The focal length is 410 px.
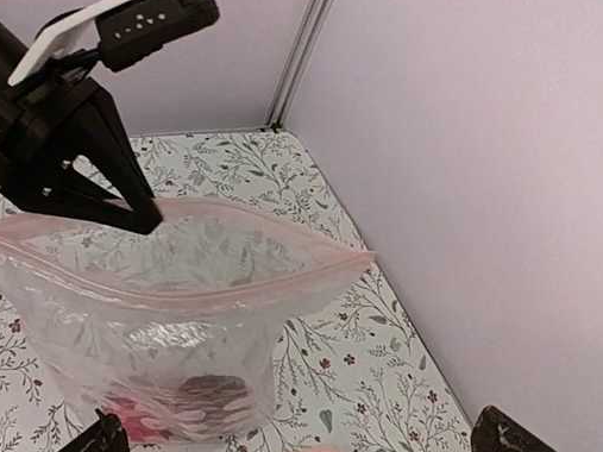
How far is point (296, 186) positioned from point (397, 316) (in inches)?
12.00

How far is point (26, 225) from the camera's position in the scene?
188 mm

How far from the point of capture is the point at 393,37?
59.6cm

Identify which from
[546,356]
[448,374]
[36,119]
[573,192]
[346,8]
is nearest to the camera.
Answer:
[36,119]

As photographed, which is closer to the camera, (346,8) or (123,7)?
(123,7)

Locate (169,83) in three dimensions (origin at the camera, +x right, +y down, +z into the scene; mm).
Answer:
(-253, -274, 720)

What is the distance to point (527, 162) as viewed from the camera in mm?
450

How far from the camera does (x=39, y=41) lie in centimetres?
13.1

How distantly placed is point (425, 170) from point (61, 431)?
1.976 ft

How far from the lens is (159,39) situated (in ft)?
0.493

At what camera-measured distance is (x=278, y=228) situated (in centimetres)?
22.3

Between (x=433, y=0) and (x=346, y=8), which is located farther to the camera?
(x=346, y=8)

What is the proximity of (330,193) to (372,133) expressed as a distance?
0.156 meters

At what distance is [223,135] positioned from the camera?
2.599 feet

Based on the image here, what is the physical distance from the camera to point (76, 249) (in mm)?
199

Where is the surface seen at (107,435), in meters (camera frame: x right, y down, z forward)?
(-0.047, 0.051, 0.082)

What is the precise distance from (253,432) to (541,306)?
395 millimetres

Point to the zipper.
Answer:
[195,297]
